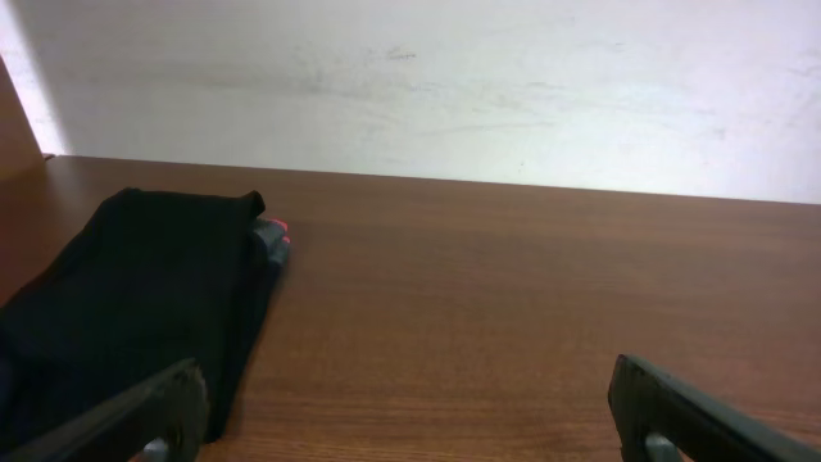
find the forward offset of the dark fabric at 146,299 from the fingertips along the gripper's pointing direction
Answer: About 19.2 cm
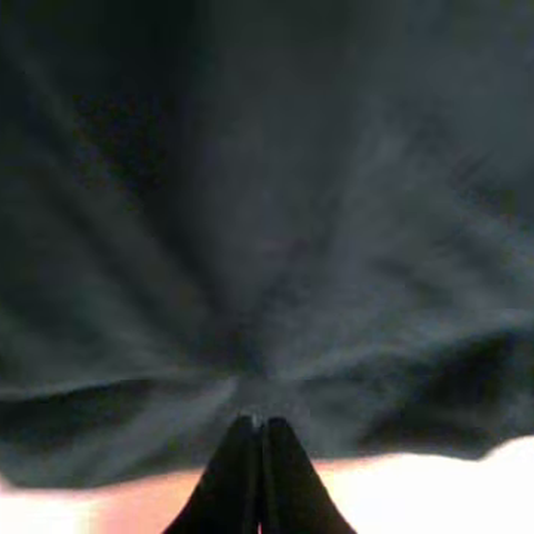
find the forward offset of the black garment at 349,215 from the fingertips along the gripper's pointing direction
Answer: About 4.0 cm
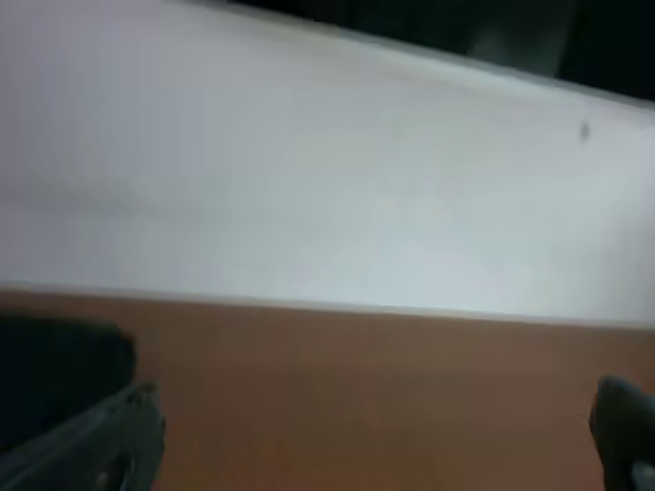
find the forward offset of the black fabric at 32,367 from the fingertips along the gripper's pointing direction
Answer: About 20.5 cm
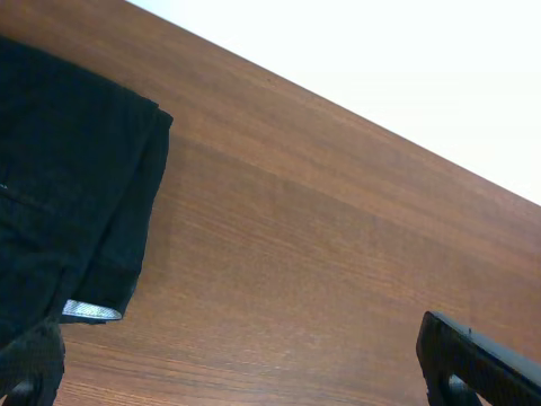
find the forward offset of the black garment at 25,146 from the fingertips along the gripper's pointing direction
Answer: About 23.3 cm
